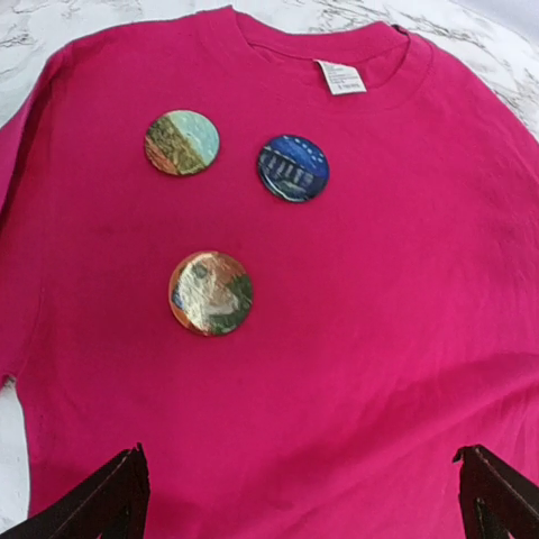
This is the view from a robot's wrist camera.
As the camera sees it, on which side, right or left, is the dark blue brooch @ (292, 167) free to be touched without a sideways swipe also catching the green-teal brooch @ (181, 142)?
right
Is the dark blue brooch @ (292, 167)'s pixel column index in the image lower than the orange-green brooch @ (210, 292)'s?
no
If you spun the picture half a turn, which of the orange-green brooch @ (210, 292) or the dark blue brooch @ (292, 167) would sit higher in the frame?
the orange-green brooch
